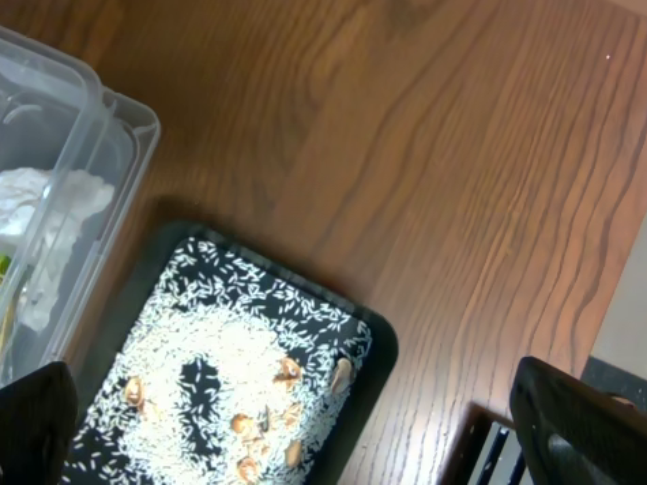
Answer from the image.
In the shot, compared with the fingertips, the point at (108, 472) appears lower.
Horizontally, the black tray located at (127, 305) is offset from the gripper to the left.
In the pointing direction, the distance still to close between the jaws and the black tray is 0.210 m.
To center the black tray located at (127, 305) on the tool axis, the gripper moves 0.120 m left and 0.114 m down.
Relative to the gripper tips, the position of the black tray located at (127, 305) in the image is higher.
